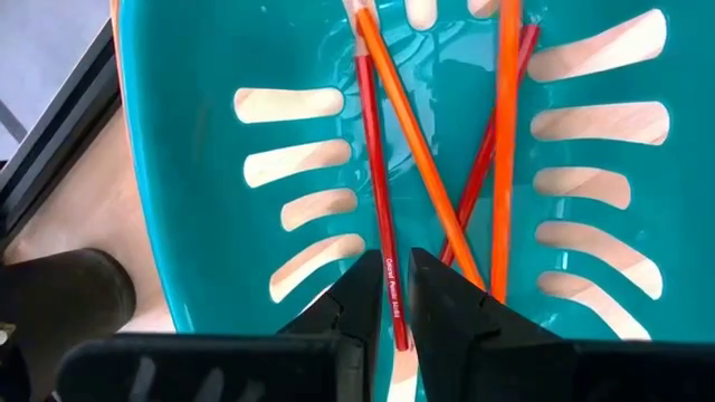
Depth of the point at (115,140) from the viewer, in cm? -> about 23 centimeters
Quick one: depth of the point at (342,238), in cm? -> about 20 centimeters
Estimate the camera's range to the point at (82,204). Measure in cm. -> about 25 centimeters
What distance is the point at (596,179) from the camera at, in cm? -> about 17 centimeters
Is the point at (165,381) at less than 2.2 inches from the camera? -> yes
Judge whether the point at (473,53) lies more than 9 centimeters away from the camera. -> yes
